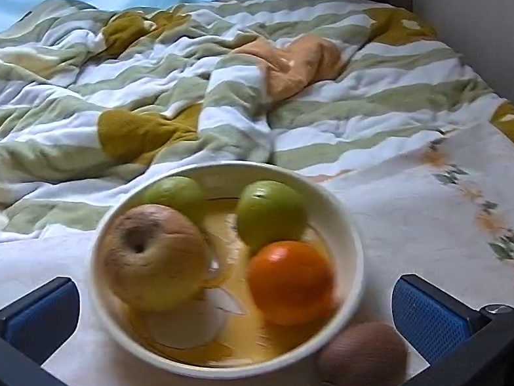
<question>Estimate depth: the bowl. Answer in centimetres.</question>
<answer>40.0 cm</answer>
<question>Estimate depth: the orange at (291, 278). Answer in centimetres.</question>
<answer>29.1 cm</answer>
<question>Estimate depth: the brown kiwi. Answer in centimetres.</question>
<answer>25.5 cm</answer>
<question>Tell me the width of the orange at (291, 278) in the real world. Answer in centimetres.</question>
<answer>5.2 cm</answer>
